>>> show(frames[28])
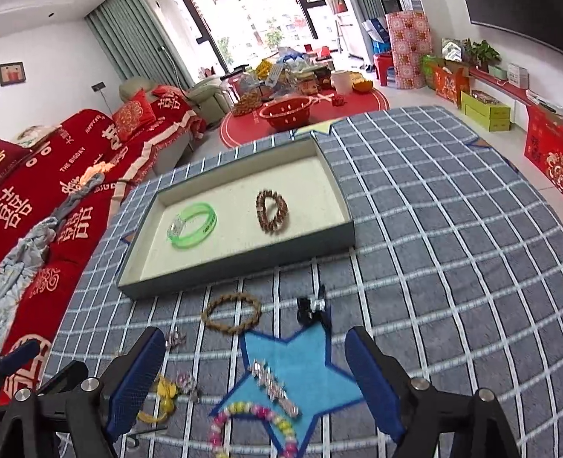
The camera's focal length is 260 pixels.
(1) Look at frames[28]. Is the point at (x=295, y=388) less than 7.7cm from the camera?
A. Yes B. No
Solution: B. No
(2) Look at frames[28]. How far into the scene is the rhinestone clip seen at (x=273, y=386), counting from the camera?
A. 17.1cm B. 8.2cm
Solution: A. 17.1cm
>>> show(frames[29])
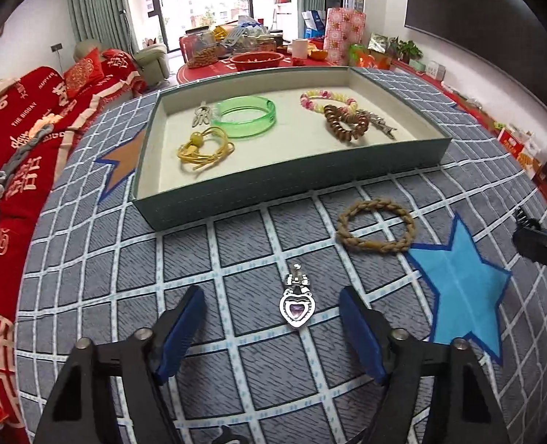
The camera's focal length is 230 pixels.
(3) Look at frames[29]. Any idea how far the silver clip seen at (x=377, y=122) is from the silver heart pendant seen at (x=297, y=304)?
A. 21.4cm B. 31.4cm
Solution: A. 21.4cm
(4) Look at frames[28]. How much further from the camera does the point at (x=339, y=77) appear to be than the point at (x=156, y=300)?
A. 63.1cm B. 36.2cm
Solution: A. 63.1cm
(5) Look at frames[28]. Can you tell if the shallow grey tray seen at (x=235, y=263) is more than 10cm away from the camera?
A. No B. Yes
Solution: B. Yes
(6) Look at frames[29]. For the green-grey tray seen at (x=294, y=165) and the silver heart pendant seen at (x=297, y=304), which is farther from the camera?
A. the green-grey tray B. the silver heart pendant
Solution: A. the green-grey tray
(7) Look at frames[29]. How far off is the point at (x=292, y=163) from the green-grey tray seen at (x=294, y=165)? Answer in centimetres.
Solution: 0.3cm
